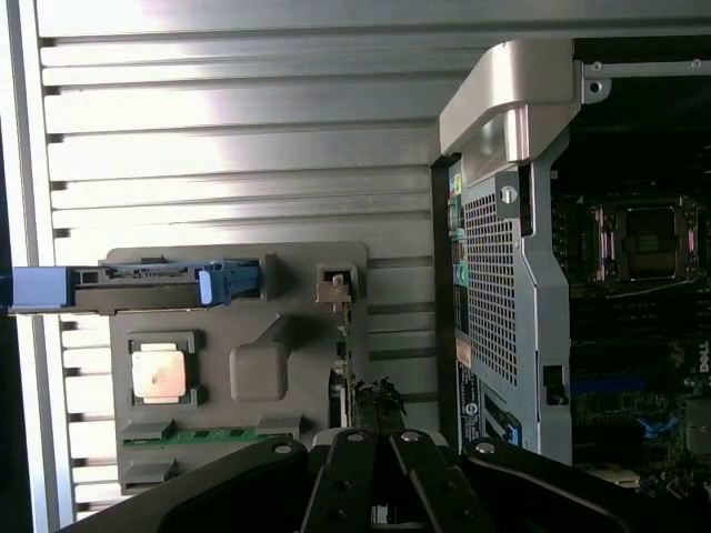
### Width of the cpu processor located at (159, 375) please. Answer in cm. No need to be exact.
4

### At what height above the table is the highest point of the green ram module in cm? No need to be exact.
4

